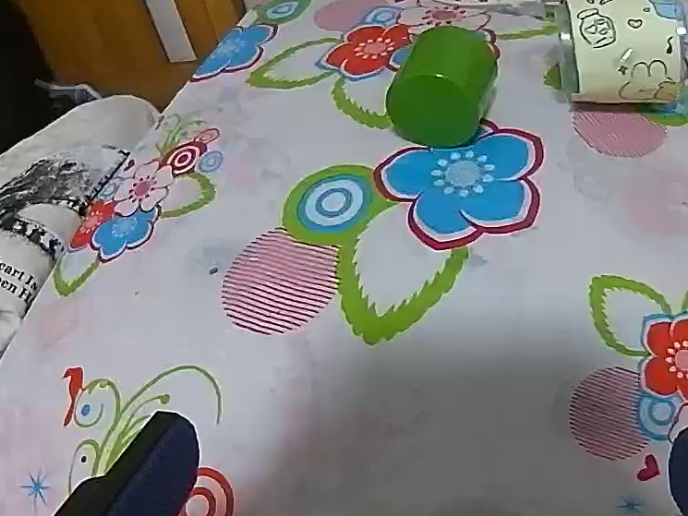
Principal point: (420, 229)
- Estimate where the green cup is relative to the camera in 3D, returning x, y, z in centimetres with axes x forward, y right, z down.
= (27.0, 0.7, -8.4)
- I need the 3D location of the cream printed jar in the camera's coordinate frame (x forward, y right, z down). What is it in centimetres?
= (26.8, 10.0, -10.8)
